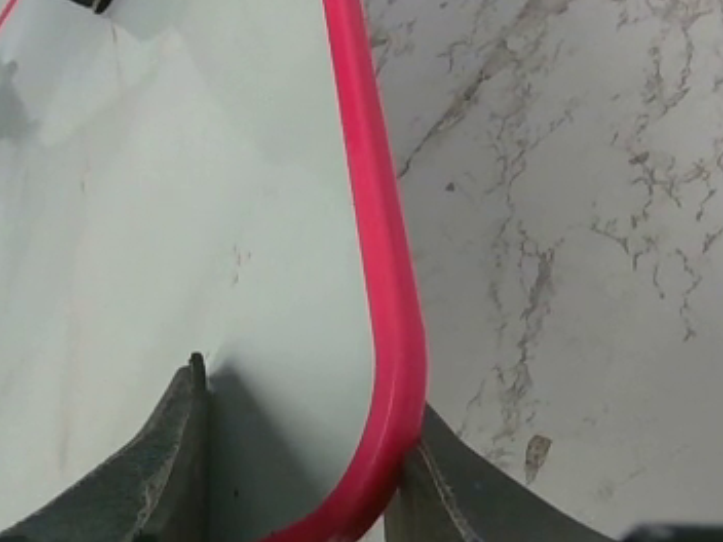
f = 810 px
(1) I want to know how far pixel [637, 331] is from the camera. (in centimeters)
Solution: 27.0 cm.
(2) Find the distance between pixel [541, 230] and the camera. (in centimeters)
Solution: 29.7 cm.
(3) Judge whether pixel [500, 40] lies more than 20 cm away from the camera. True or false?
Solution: True.
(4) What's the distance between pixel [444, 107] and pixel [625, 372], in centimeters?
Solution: 13.4 cm.
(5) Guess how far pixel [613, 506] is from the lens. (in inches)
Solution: 9.9 in.
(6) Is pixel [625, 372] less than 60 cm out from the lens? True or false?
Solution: True.
